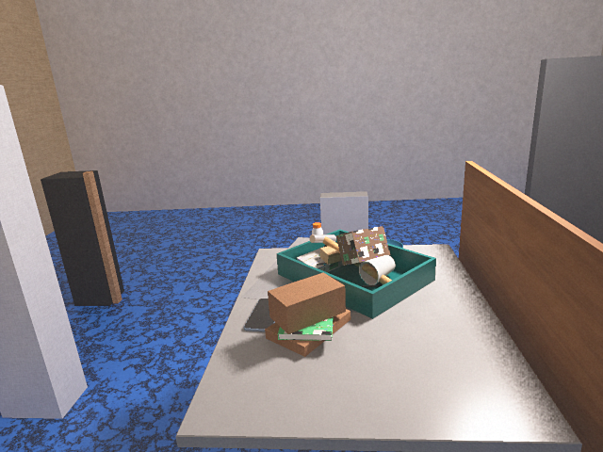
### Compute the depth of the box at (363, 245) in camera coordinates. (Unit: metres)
~1.28 m

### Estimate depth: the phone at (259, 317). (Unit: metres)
~1.13 m

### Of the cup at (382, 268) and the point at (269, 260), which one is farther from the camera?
the point at (269, 260)

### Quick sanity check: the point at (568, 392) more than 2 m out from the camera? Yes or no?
no

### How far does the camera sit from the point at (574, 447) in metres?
~0.72 m

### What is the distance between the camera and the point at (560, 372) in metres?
~0.86 m

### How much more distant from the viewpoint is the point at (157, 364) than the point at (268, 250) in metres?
~0.72 m

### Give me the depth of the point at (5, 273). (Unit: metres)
~1.72 m

